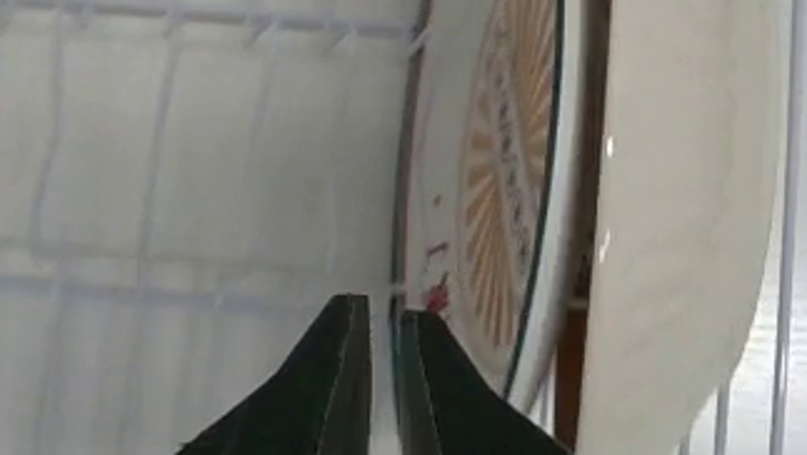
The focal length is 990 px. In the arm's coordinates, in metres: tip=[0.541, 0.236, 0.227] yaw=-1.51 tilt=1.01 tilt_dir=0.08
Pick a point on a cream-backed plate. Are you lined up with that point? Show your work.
Cream-backed plate: at (690, 138)
Going straight down, the gripper lands at: (408, 335)
Gap right in the image ≈ 0.059 m
Gap up in the image ≈ 0.036 m
Image right, in the arm's axes = (cos(yaw), sin(yaw)) = (cos(-1.51), sin(-1.51)) = (0.061, -0.998)
Image up, in the arm's axes = (-sin(yaw), cos(yaw)) = (0.998, 0.061)
Move = gap right * image right + gap up * image up = 0.059 * (0.061, -0.998) + 0.036 * (0.998, 0.061) = (0.040, -0.057) m
New position = tip + move = (0.541, 0.236) + (0.040, -0.057) = (0.581, 0.179) m
Distance to move = sqrt(0.040^2 + (-0.057)^2) = 0.070 m
Lined up (within 0.02 m)? 0.070 >= 0.02, so no
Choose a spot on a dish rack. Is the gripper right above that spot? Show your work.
Dish rack: at (96, 43)
Going straight down, the gripper lands at: (408, 335)
Gap right in the image ≈ -0.122 m
Gap up in the image ≈ 0.116 m
Image right, in the arm's axes = (cos(yaw), sin(yaw)) = (cos(-1.51), sin(-1.51)) = (0.061, -0.998)
Image up, in the arm's axes = (-sin(yaw), cos(yaw)) = (0.998, 0.061)
Move = gap right * image right + gap up * image up = -0.122 * (0.061, -0.998) + 0.116 * (0.998, 0.061) = (0.108, 0.129) m
New position = tip + move = (0.541, 0.236) + (0.108, 0.129) = (0.649, 0.365) m
Distance to move = sqrt(0.108^2 + 0.129^2) = 0.168 m
Lined up (within 0.02 m)? 0.168 >= 0.02, so no
